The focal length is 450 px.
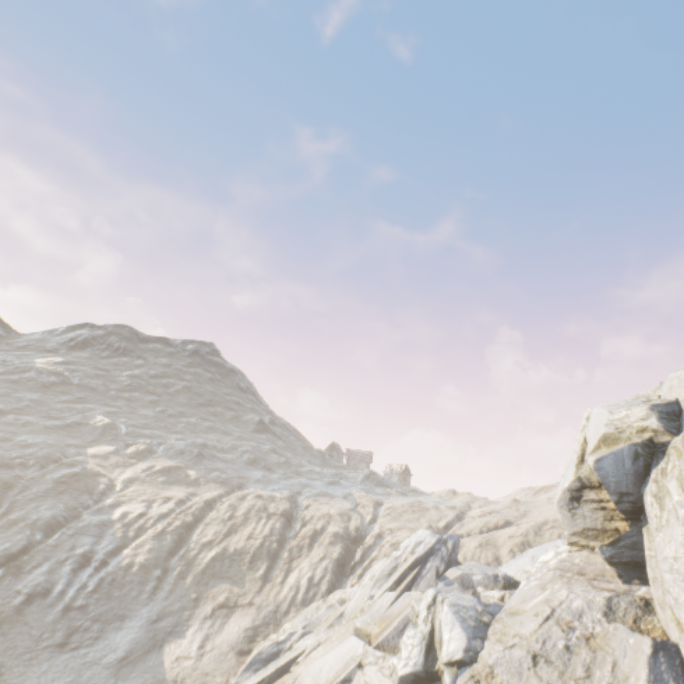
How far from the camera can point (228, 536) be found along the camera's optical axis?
45.2m

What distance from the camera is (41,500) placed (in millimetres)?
45317

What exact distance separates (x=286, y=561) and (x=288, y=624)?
7.74 m

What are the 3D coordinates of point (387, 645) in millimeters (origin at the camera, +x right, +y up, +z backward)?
(2676, -17321, -25719)

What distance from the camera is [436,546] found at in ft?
103

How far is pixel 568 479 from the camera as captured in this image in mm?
25356

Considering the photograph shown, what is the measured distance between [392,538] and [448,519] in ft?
33.4

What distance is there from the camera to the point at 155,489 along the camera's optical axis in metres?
54.6

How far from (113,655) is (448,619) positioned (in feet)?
73.7

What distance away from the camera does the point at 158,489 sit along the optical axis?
180 feet

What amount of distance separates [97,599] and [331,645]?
1878cm

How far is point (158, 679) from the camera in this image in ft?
95.7

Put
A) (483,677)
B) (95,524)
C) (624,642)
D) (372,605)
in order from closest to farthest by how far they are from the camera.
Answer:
(624,642) → (483,677) → (372,605) → (95,524)

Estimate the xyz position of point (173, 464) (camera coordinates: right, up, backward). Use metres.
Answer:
(-22.96, -16.89, -63.22)

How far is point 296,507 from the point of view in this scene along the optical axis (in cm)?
5587

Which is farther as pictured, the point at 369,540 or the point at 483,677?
the point at 369,540

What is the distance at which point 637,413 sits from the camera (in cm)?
2198

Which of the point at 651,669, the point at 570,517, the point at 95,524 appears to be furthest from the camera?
the point at 95,524

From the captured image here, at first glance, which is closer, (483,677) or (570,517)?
(483,677)

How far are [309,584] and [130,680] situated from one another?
1442cm

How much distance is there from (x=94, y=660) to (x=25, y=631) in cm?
521

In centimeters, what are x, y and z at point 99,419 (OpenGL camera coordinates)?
(-3763, -1217, -7219)

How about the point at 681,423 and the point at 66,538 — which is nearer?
the point at 681,423
